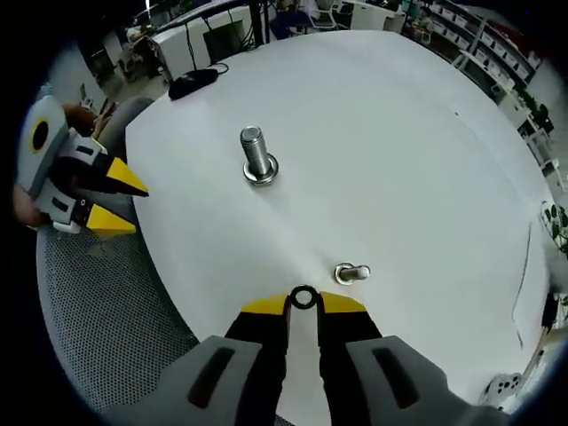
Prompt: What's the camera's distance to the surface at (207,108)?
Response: Approx. 254 millimeters.

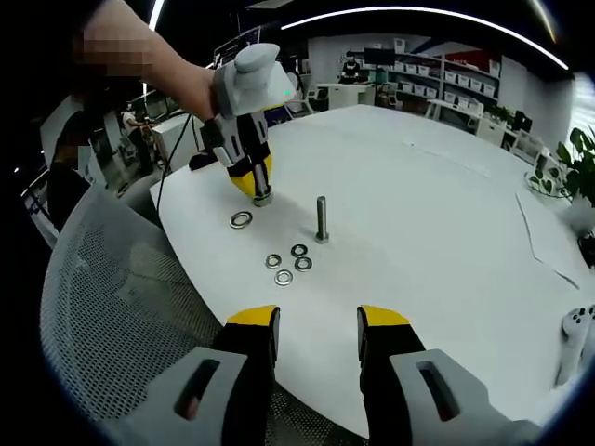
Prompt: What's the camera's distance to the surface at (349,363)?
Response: Approx. 131 millimeters.

